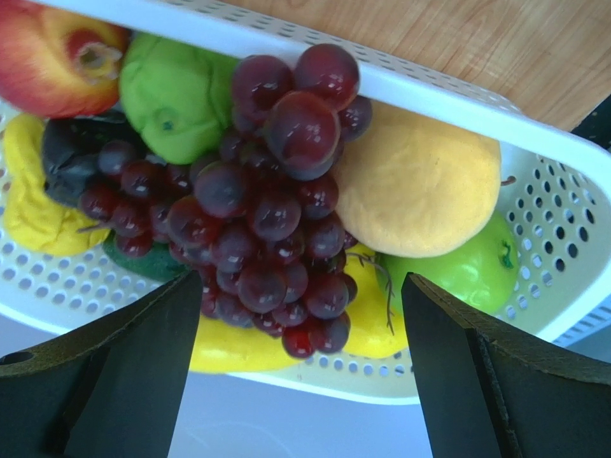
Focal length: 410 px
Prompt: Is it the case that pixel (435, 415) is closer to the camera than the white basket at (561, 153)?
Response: Yes.

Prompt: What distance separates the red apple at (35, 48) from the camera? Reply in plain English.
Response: About 163 millimetres.

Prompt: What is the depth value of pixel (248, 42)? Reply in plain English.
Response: Maybe 130 millimetres.

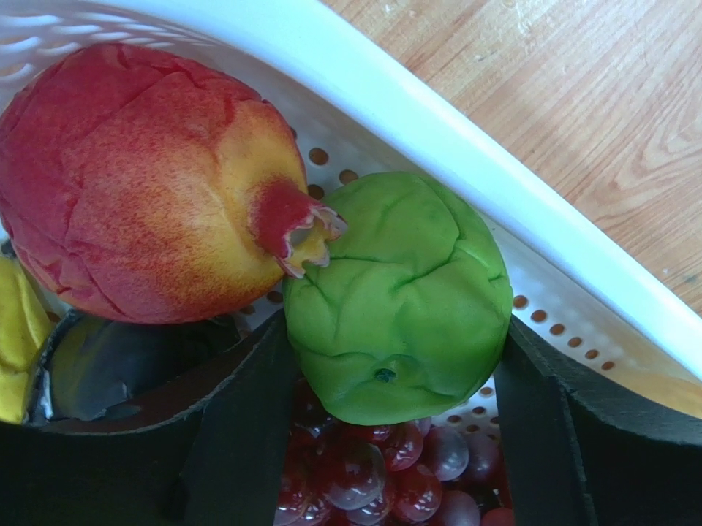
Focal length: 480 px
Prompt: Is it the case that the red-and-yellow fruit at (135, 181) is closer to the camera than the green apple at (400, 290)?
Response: Yes.

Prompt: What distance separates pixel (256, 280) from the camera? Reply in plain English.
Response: About 111 millimetres.

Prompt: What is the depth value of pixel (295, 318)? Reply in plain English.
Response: Maybe 122 millimetres.

